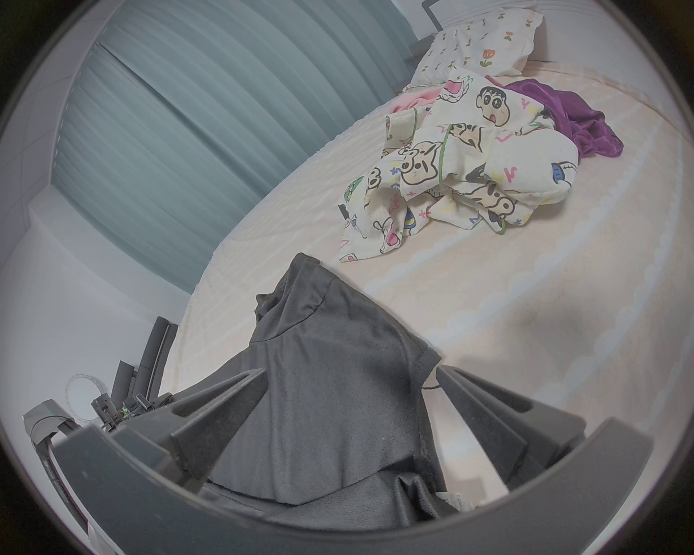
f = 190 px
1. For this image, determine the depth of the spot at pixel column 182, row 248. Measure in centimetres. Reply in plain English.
The spot at pixel column 182, row 248 sits about 158.6 centimeters away.
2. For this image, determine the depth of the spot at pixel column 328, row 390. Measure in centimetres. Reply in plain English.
The spot at pixel column 328, row 390 sits about 15.8 centimeters away.
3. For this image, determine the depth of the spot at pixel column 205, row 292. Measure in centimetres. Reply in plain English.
The spot at pixel column 205, row 292 sits about 72.2 centimeters away.
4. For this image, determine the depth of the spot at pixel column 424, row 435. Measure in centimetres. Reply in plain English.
The spot at pixel column 424, row 435 sits about 9.5 centimeters away.
